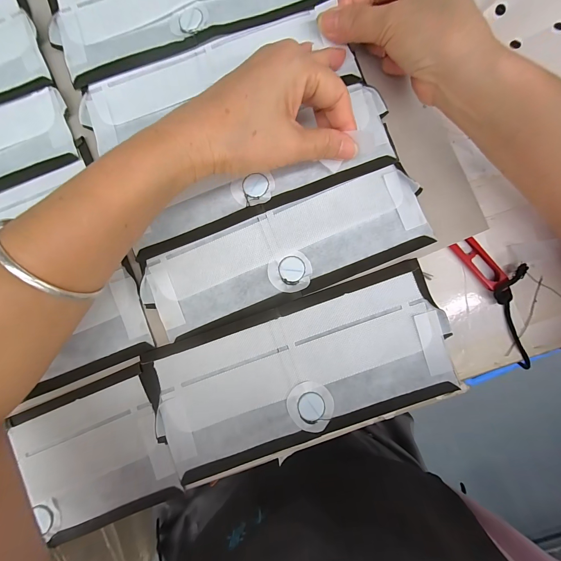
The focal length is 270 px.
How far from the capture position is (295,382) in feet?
0.732

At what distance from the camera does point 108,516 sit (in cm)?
21.9

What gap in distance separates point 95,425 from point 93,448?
1.9 centimetres

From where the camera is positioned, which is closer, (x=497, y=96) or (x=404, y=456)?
(x=497, y=96)

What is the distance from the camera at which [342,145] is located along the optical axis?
0.661ft

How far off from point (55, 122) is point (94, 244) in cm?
17.4

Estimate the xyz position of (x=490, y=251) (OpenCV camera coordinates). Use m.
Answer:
(0.192, -0.026, 0.250)

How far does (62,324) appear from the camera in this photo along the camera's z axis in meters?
0.171

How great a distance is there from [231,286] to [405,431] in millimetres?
382

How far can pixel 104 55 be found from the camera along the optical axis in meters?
0.245

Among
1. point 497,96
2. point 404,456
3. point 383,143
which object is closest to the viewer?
point 497,96

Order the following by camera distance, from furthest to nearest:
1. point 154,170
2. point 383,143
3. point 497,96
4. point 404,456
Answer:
point 404,456 → point 383,143 → point 497,96 → point 154,170

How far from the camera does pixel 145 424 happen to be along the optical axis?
228mm

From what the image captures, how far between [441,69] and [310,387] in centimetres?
25.2

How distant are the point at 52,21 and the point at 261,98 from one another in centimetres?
24.0

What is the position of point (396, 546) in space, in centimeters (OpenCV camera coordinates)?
(8.0, 18.5, 19.1)

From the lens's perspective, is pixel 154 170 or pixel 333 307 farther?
pixel 333 307

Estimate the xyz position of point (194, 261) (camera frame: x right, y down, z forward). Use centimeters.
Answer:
(-7.3, -1.6, 23.4)

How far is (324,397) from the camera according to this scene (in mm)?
221

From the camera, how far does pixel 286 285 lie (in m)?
0.229

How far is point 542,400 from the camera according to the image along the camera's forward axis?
15.90 inches

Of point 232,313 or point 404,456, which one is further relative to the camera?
point 404,456

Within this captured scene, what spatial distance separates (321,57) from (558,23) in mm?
228
